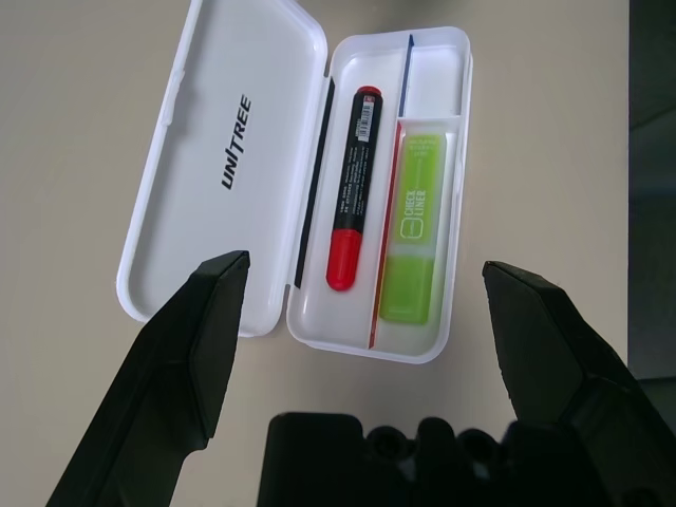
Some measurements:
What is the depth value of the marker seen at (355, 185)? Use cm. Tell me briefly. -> Approximately 23.7 centimeters.
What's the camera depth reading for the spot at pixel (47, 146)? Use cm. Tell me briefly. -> It's roughly 35.5 centimeters from the lens.
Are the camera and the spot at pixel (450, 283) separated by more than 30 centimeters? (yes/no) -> No.
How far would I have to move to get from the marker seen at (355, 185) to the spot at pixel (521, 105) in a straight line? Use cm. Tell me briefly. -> Approximately 10.4 centimeters.
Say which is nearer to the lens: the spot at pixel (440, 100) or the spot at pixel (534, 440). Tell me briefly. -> The spot at pixel (534, 440) is the nearer one.
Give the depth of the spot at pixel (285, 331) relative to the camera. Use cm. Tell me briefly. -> Its depth is about 23.8 centimeters.
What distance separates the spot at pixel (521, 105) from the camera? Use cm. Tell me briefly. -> The spot at pixel (521, 105) sits about 23.4 centimeters away.
